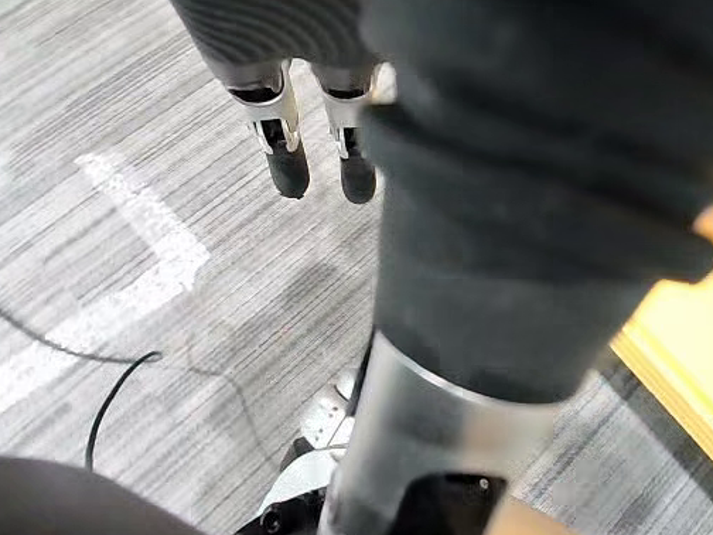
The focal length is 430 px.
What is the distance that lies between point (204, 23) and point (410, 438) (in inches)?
3.51

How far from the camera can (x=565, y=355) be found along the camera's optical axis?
0.071 metres

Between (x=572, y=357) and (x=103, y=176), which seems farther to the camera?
(x=103, y=176)

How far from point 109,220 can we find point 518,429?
684 millimetres

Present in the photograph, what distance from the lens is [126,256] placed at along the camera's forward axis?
24.65 inches

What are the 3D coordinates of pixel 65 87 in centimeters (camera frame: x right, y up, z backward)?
(-44.2, 27.5, -68.9)

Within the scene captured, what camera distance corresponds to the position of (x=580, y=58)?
5.4 cm

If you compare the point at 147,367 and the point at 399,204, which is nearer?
the point at 399,204

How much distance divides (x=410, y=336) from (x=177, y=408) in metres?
0.573

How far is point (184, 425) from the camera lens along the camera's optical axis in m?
0.570

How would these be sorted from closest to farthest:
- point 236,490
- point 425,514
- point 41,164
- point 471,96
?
point 471,96
point 425,514
point 236,490
point 41,164

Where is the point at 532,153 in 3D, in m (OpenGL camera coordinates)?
(0.026, 0.017, -0.061)

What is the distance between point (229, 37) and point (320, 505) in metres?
0.142

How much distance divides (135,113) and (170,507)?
55.5 centimetres

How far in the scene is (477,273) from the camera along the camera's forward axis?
72mm

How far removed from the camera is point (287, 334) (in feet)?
1.967

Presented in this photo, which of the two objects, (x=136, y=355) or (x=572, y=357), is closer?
(x=572, y=357)

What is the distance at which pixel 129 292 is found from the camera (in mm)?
613

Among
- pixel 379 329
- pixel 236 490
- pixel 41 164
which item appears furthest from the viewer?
pixel 41 164

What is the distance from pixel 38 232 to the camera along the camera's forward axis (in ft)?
2.094

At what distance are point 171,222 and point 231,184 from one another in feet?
0.327

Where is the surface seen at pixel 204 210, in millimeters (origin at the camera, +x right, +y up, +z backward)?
(-220, 83, -642)

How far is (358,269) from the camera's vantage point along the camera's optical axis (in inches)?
24.37
